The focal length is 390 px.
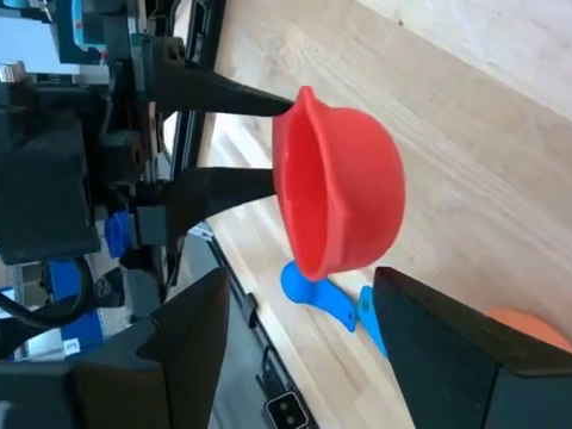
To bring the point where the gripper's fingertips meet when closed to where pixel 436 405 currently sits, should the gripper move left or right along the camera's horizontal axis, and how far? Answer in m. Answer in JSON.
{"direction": "right", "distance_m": 0.025}

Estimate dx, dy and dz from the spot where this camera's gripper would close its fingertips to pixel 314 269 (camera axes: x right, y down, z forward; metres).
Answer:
(0.006, 0.000, 0.024)

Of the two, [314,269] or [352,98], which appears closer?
[314,269]

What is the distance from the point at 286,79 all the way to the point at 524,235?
286 mm

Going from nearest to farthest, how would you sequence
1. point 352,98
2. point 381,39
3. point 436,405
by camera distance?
point 436,405 → point 381,39 → point 352,98

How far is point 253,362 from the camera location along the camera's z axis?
1.940 feet

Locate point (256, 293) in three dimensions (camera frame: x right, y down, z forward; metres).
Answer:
(-0.043, 0.115, 0.559)

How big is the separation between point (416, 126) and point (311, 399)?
0.35 metres

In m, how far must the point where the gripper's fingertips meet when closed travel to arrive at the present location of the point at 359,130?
0.05

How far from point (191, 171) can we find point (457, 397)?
17.3cm

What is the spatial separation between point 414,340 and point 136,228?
14.7 cm

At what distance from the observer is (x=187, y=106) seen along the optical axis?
17.2 centimetres

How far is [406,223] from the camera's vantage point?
31.9 cm

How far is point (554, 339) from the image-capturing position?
23.2 centimetres

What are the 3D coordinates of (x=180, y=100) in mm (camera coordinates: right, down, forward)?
(-47, -51, 169)

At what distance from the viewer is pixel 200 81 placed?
0.558 ft

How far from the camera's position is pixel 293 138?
0.14 meters

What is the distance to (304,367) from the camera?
482mm

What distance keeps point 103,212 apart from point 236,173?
70 mm

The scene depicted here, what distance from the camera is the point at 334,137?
11.3 cm

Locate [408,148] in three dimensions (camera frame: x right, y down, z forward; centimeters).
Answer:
(9.5, -5.2, 30.8)

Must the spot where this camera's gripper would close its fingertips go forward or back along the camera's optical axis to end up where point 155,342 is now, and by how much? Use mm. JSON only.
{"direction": "back", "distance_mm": 47}

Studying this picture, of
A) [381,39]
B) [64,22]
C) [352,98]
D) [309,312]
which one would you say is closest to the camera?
[381,39]

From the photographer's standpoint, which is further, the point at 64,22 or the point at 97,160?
the point at 64,22

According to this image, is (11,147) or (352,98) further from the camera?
(352,98)

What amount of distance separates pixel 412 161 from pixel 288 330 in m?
0.29

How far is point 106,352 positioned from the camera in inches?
2.36
